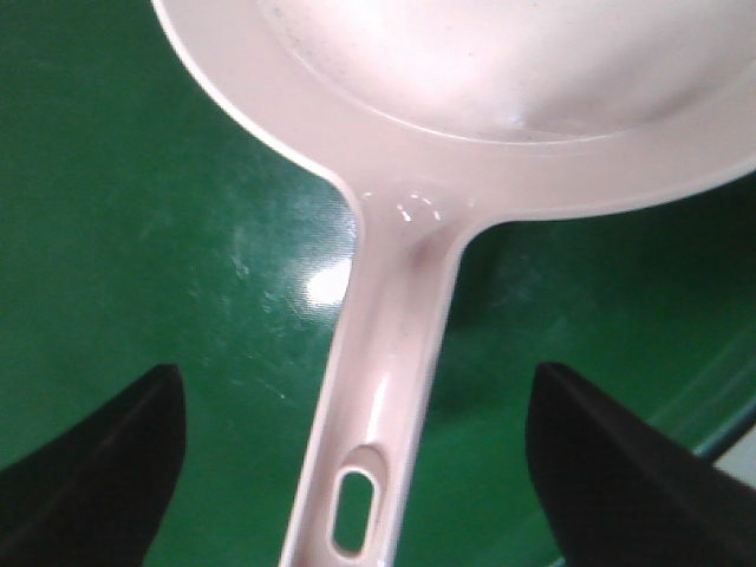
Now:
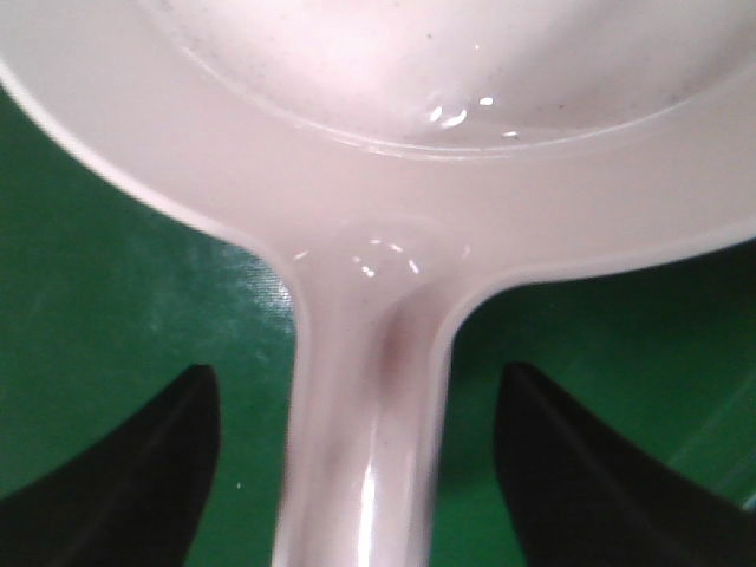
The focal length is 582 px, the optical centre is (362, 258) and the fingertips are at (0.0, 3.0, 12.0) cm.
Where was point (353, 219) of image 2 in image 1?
[401, 173]
